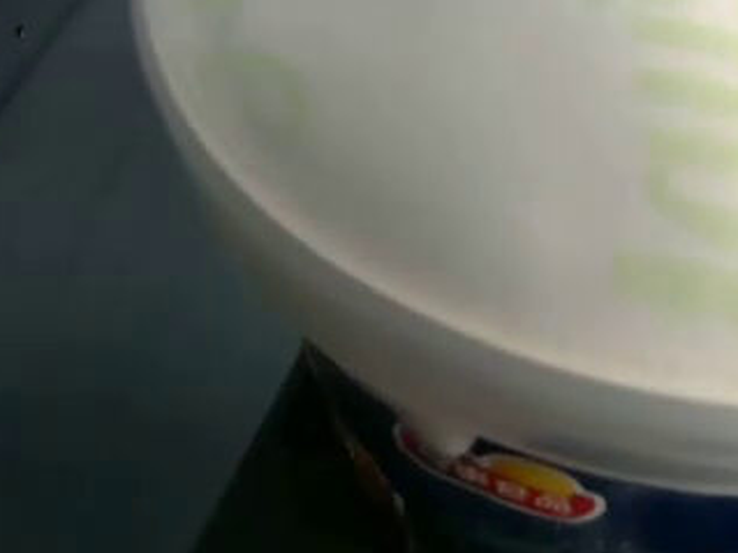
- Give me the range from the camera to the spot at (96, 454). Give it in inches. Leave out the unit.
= 10.0
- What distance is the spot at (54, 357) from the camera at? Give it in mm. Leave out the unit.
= 271
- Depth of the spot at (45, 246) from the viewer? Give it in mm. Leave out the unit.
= 294
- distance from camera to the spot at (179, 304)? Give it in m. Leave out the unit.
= 0.279
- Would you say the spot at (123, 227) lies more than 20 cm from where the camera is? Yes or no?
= Yes
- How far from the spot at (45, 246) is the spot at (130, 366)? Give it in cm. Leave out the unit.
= 6.1
